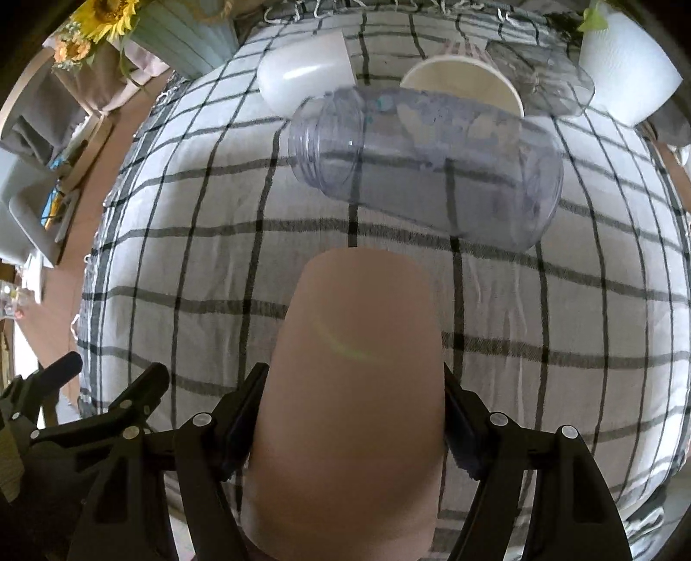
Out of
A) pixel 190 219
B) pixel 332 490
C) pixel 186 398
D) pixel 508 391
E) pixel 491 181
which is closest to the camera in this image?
pixel 332 490

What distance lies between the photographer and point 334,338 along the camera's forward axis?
0.079m

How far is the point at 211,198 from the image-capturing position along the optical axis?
17.0 cm

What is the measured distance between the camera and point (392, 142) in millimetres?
90

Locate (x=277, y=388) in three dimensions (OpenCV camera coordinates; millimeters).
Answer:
(-23, 30, 80)

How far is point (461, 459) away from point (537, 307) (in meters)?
0.100

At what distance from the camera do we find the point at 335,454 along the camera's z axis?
0.214 feet

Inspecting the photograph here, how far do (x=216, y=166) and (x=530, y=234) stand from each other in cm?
21.7

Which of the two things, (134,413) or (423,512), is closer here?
(423,512)

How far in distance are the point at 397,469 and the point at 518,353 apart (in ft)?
0.322

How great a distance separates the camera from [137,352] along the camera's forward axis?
0.159 m

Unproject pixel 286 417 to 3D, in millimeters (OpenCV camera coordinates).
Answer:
(-19, 37, 73)

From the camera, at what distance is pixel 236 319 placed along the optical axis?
0.492 ft

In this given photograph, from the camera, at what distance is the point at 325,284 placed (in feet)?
0.293

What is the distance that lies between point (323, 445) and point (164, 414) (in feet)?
0.521

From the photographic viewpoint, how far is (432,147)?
0.085 metres
